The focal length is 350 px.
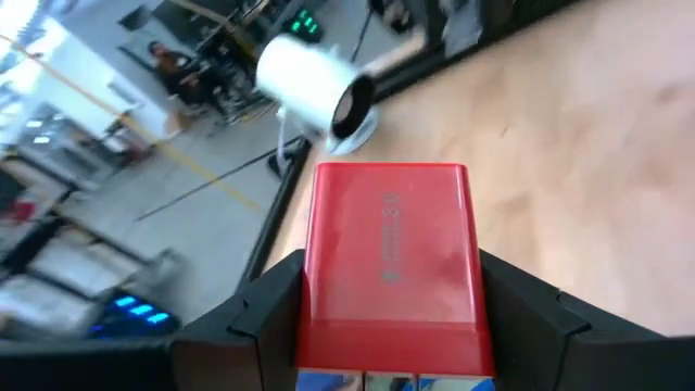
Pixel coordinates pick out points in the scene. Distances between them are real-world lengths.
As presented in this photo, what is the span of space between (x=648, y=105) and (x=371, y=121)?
34.0cm

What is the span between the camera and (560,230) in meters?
0.269

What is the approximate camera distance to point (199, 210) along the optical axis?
3.406 m

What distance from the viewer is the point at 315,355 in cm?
8.0

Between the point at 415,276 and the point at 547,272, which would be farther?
the point at 547,272

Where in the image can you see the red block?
[391,262]

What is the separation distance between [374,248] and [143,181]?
553.4 cm

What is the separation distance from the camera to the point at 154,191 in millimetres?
4581

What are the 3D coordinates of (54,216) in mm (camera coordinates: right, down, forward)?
(-2011, 119, 2367)

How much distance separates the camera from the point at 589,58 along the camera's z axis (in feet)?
1.191

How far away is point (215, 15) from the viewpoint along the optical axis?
13.141ft

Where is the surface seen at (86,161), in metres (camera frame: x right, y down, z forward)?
(-3.448, -0.496, 4.546)

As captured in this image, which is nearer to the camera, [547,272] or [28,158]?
[547,272]

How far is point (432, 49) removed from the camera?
55.9cm

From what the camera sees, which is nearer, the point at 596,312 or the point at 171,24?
the point at 596,312

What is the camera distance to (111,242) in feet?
8.963

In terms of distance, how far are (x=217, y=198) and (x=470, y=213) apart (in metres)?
3.468

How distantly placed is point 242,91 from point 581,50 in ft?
14.870

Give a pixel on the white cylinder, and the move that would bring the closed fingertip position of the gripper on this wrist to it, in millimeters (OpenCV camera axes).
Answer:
[310, 87], offset (-65, -171, 367)
